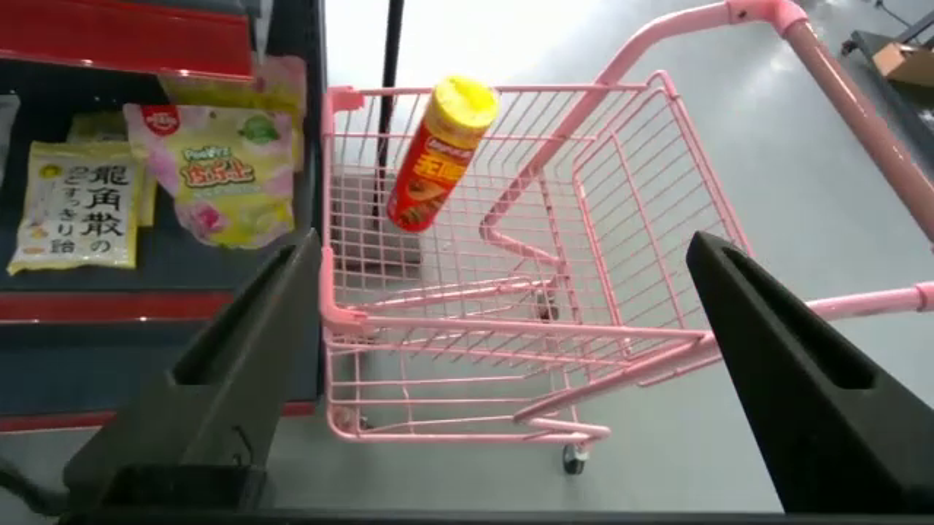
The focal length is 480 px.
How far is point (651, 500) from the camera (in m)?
1.162
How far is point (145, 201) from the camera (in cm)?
65.0
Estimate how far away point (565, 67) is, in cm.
200.2
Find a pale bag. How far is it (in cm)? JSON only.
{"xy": [219, 166], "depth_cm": 55.8}
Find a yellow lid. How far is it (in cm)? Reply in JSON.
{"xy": [464, 102], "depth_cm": 47.7}
